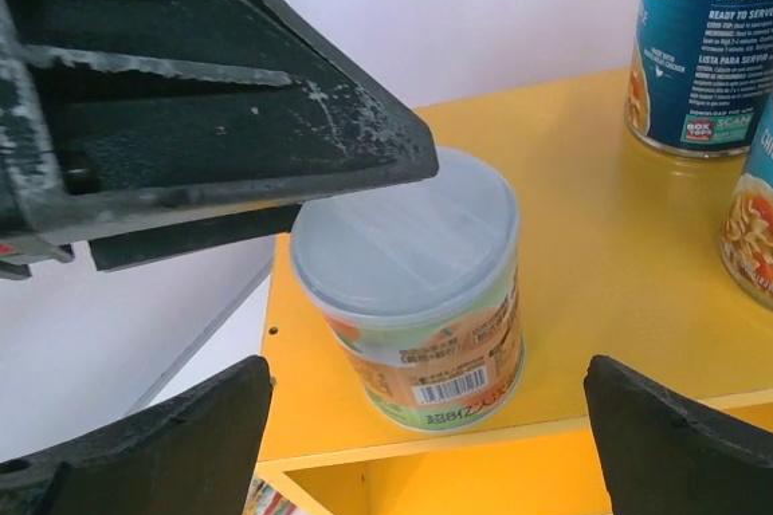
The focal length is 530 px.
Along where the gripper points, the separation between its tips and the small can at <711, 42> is 15.8 centimeters.
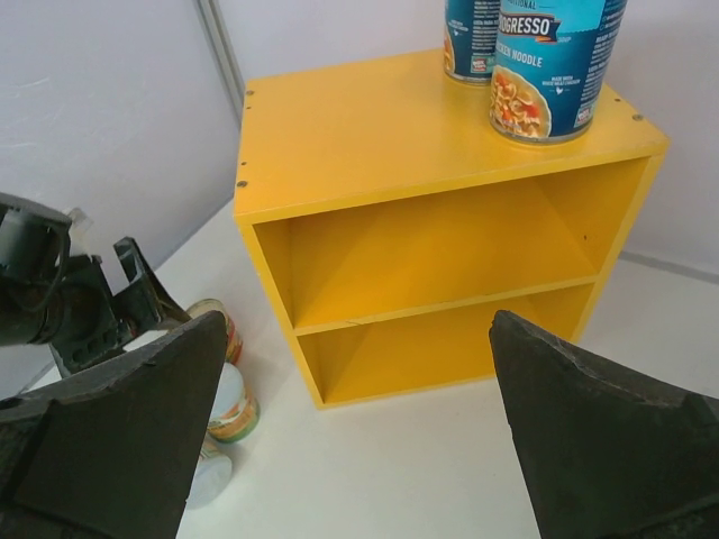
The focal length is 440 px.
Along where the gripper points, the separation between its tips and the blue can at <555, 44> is 22.3 centimeters.
